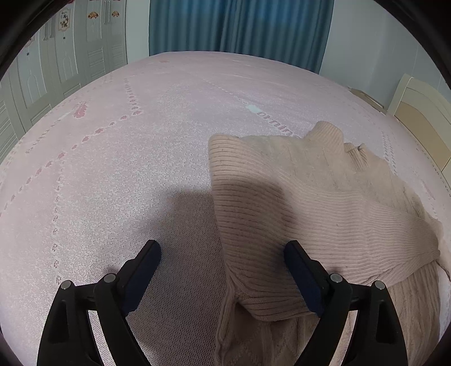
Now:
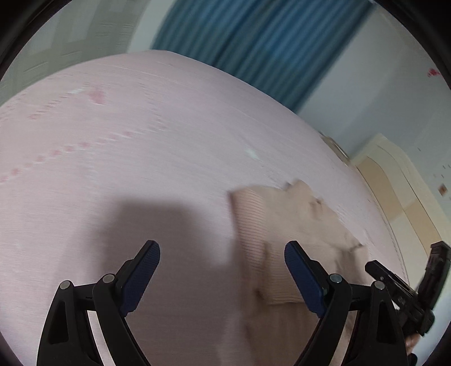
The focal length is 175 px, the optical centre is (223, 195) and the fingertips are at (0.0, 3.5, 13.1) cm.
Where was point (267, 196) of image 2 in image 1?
[267, 148]
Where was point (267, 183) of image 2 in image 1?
[273, 134]
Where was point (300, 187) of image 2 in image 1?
[325, 130]
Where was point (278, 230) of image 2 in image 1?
[291, 193]
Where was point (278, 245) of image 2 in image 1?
[287, 222]
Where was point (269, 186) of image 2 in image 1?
[274, 135]
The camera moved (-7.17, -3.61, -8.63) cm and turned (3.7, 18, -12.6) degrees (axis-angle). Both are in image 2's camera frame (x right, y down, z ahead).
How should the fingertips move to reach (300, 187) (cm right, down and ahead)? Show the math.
Same point in image 1: (325, 130)
Lens distortion: too large to triangulate
Depth by eye ≈ 33.0 cm
Right of the camera ≈ 15.6 cm
Down from the camera ≈ -1.7 cm
Offset = (right, down, depth) − fingertips = (15.6, -1.7, 33.0) − (0.0, 3.5, 13.1) = (15.6, -5.2, 19.9) cm
Would the fingertips close on that exact spot? no
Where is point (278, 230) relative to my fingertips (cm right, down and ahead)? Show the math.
Same point in image 1: (291, 193)
Lens distortion: small
With the camera's turn undone = (291, 193) rotated by (-3.7, -18, 12.6) degrees = (231, 212)
Parallax in x = 231 − 278 = -47 px
Pixels from centre = 231 − 223 = 8 px
Depth = (focal length × move right − pixels from centre × move ahead) / parallax = (175 × (-7.17) − 8 × (-8.63)) / (-47) = (-1254.75 − (-69.04)) / (-47) = -1185.71 / (-47) = 25.2 cm
Right of the camera ≈ 8.3 cm
Down from the camera ≈ 5.2 cm
Offset = (right, down, depth) − fingertips = (8.3, 5.2, 25.2) − (0.0, 3.5, 13.1) = (8.3, 1.7, 12.1) cm
Would the fingertips close on that exact spot? no
